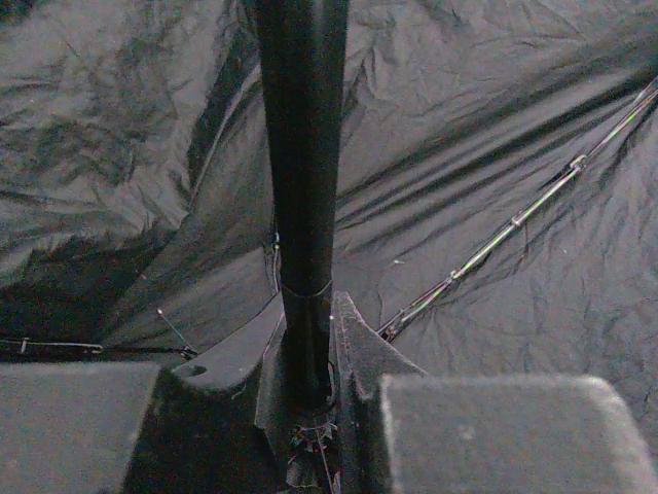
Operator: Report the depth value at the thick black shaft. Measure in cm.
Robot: 6.0
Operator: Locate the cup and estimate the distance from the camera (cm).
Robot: No cup visible
